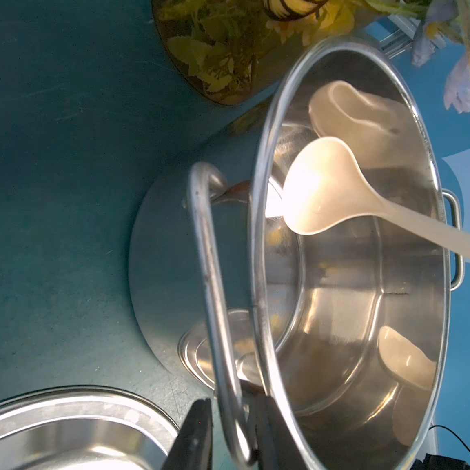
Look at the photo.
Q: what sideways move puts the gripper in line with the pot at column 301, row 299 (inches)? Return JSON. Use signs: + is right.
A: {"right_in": 3.3}
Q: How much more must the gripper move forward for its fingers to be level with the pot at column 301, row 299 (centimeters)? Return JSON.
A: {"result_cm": 22.0}
